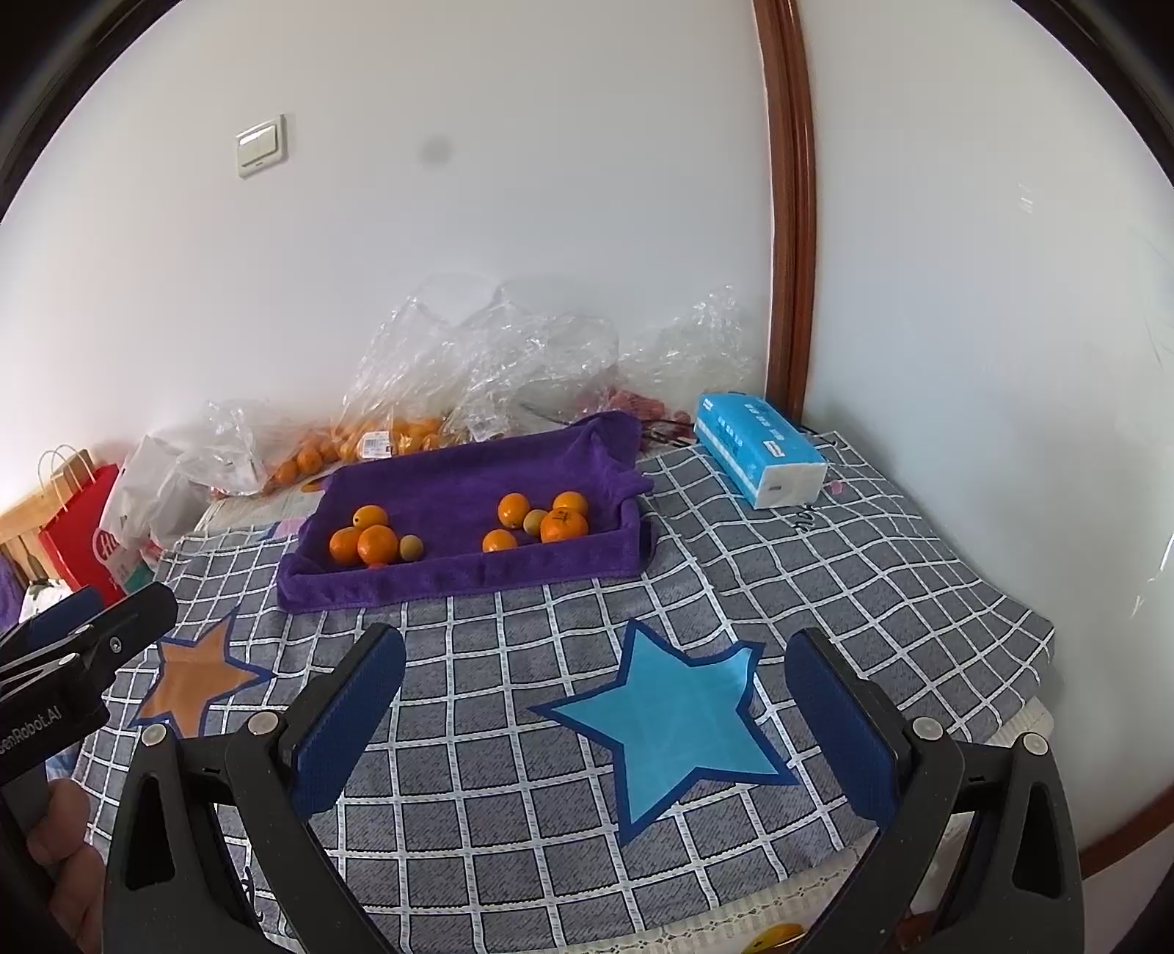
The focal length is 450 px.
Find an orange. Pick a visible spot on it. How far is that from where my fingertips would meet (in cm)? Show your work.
Where the fingertips would meet: at (600, 625), depth ≈ 12.9 cm
Orange: at (560, 525), depth ≈ 39.0 cm
Ahead = object depth - fingertip depth = 39.0 - 12.9 = 26.1 cm
Right of the fingertips ≈ -3.2 cm
Down from the fingertips ≈ -1.6 cm
Straight-line distance = √(ahead² + right² + down²) = √(26.1² + (-3.2)² + (-1.6)²) = 26.3 cm
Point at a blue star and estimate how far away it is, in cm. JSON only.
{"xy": [674, 720], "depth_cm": 26.9}
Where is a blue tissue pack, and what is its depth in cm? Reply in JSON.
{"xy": [764, 455], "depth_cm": 42.2}
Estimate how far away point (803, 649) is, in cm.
9.7
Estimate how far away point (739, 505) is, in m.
0.442
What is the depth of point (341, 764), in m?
0.068
